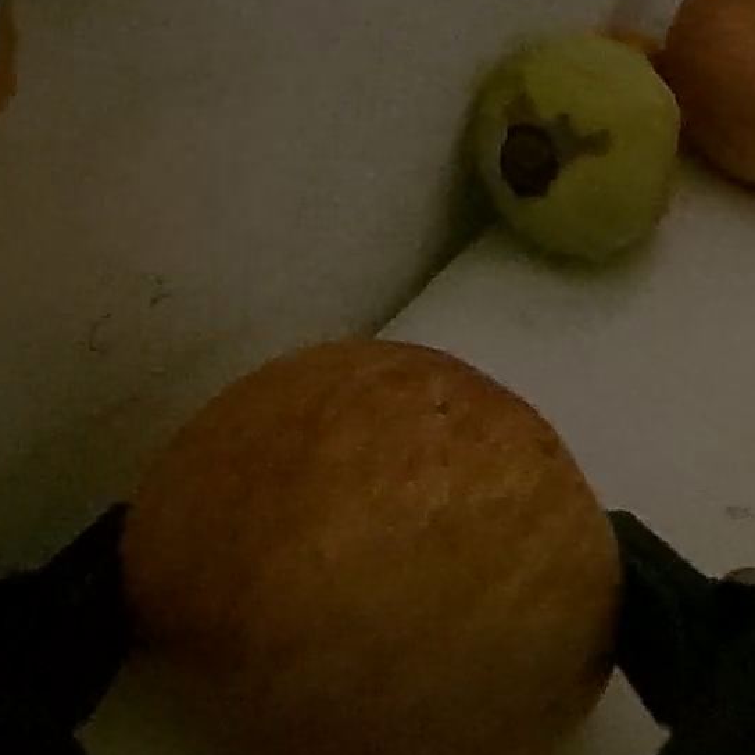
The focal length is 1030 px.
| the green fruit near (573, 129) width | 48 mm |
